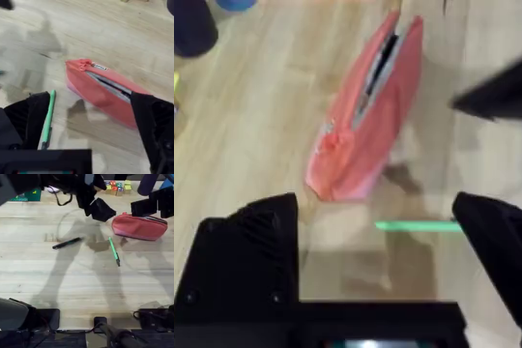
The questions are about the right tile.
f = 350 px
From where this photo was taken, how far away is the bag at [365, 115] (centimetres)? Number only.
34.2
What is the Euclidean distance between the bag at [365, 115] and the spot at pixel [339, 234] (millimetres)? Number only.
137
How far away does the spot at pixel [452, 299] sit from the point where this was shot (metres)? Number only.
0.383
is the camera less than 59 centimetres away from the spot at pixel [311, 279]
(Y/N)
Y
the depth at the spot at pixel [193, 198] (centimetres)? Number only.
39.8
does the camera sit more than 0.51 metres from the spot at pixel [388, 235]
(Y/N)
N
